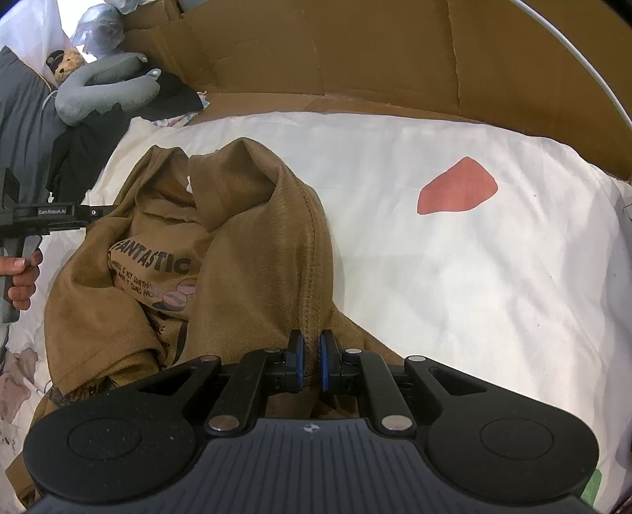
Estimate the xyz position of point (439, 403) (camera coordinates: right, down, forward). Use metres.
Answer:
(0.030, 0.033, 0.061)

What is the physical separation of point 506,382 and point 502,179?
15.8 cm

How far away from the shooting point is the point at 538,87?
7.28 inches

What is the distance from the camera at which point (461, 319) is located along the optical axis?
155 millimetres

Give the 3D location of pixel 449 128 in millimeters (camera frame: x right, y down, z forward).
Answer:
(135, -137, 252)

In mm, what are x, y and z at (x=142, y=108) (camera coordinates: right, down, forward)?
(-349, -317, 466)

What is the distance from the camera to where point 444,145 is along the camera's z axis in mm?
240

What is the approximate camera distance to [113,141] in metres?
0.401

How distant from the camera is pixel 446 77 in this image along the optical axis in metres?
0.258

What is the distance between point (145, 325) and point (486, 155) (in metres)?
0.315

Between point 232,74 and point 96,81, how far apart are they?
1.234ft

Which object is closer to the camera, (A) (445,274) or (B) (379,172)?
(A) (445,274)

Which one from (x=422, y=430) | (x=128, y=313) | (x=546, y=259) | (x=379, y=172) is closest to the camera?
(x=422, y=430)

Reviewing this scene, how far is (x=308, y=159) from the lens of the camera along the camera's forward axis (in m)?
0.277

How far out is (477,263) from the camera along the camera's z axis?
0.559 feet

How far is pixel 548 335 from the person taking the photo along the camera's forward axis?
130mm

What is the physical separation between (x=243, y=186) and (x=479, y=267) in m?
0.158

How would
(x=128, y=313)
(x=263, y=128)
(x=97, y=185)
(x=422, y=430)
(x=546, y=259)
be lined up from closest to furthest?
1. (x=422, y=430)
2. (x=546, y=259)
3. (x=128, y=313)
4. (x=263, y=128)
5. (x=97, y=185)

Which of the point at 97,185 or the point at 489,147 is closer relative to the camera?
the point at 489,147

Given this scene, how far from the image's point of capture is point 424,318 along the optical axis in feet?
0.534

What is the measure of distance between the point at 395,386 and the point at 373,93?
383mm

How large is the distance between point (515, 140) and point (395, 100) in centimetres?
17.3
